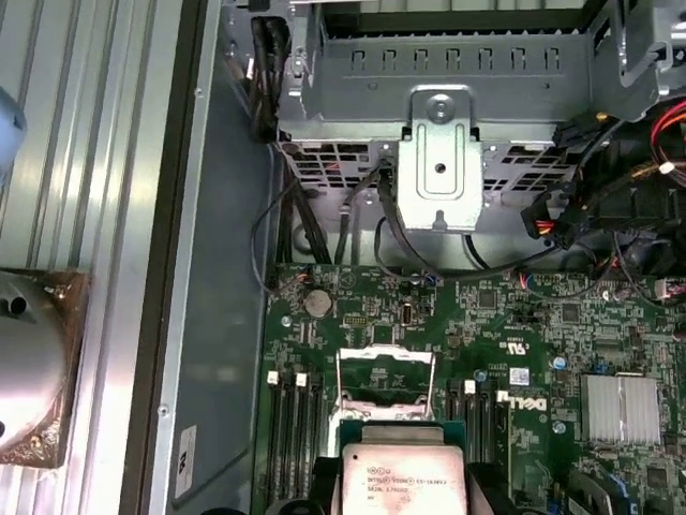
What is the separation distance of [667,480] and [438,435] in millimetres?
250

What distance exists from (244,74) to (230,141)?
0.049 meters

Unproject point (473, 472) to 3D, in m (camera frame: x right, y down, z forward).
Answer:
(0.038, 0.061, 0.123)

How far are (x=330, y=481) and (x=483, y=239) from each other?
251mm

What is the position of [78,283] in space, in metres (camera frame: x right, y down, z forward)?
(-0.223, 0.017, 0.355)

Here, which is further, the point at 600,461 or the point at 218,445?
the point at 600,461

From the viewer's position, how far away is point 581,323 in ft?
0.977

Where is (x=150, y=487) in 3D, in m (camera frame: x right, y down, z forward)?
(-0.075, 0.087, 0.163)

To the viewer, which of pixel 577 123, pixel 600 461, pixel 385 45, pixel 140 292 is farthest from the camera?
pixel 140 292

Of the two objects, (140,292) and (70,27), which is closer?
(140,292)

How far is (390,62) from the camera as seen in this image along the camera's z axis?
25.5cm

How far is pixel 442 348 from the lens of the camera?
30.5 cm

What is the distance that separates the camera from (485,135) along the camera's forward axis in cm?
24.5

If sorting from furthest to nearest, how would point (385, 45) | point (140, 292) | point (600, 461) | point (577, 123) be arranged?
1. point (140, 292)
2. point (600, 461)
3. point (385, 45)
4. point (577, 123)

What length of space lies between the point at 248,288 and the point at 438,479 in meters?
0.192

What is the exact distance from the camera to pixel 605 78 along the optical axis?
0.738 ft

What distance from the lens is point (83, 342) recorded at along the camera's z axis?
356 millimetres

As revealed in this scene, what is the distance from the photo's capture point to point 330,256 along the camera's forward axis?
0.340 meters

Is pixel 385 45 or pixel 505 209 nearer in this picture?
pixel 385 45

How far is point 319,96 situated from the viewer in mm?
247

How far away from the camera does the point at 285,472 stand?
300 millimetres

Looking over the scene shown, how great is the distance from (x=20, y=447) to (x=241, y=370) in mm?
218

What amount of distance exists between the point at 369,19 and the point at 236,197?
0.449 ft
